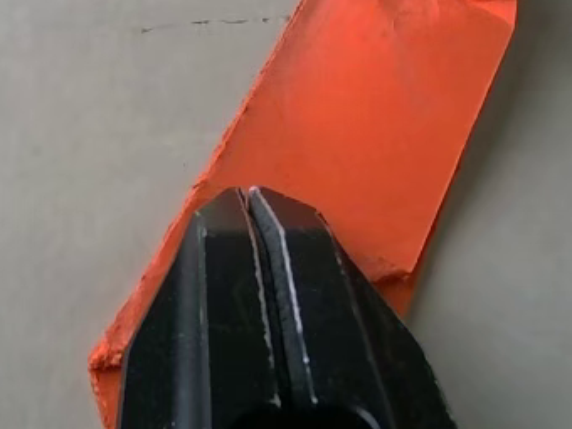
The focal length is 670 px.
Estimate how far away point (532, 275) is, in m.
0.102
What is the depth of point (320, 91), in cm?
11.6
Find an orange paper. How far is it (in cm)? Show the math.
Location: (372, 128)
Edge pixels: (235, 118), (431, 232)
Span in the image = √((431 - 235)² + (232 - 118)²) = 227 px
True span ≈ 3.7 cm
Depth = focal length · true span / span in the image = 670 · 3.7 / 227 = 10.9 cm
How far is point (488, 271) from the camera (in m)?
0.102
